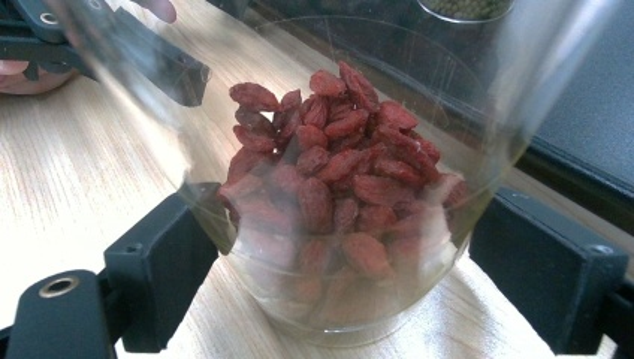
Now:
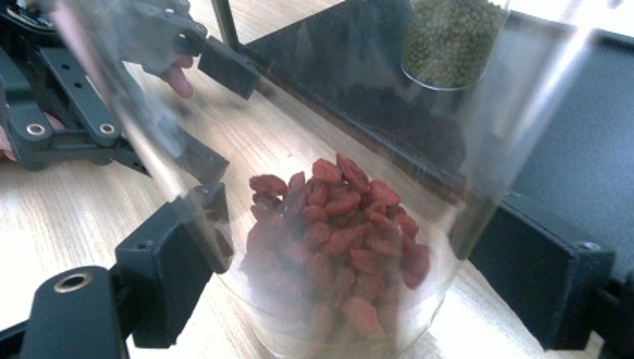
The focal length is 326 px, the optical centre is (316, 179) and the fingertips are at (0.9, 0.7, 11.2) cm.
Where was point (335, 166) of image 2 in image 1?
[337, 77]
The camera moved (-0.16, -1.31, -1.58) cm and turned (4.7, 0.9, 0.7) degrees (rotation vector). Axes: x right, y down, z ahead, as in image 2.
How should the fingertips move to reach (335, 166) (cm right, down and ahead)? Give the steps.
Same point in image 1: (337, 77)
Lens distortion: small
Corrected for the turn = (337, 77) rotated by (-4.7, -0.9, -0.7) degrees = (330, 106)
Disparity in y = 106 - 166 = -60 px
Pixels from centre = 106 - 179 = -73 px
Depth = (focal length * move down - pixels from centre * move ahead) / disparity = (326 * (-1.31) - (-73) * (-1.58)) / (-60) = (-427.06 - 115.34) / (-60) = -542.4 / (-60) = 9.0 cm
Right of the camera = (x - centre x) * depth / focal length = (335 - 316) * 9.0 / 326 = 0.5 cm
Down from the camera = (y - centre y) * depth / focal length = (166 - 179) * 9.0 / 326 = -0.4 cm
From the fingertips = (right, down, depth) - fingertips = (0.5, -0.4, 9.0) - (0.9, 0.7, 11.2) = (-0.4, -1.1, -2.2) cm
Would closing now pinch that exact spot? maybe
